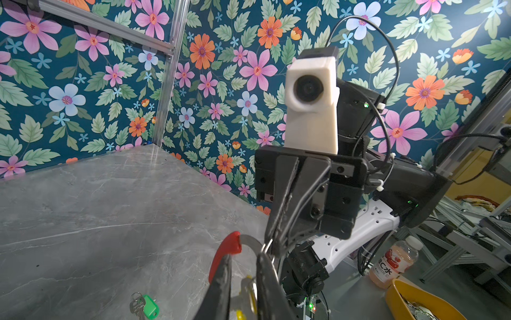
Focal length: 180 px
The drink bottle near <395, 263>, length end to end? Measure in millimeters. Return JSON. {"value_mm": 198}
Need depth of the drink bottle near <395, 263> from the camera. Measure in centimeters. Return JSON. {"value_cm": 58.1}
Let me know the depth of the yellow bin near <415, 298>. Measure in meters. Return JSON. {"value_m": 0.595}
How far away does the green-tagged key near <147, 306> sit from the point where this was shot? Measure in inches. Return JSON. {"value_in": 13.6}
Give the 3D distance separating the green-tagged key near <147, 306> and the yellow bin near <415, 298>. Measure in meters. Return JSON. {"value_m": 0.818}
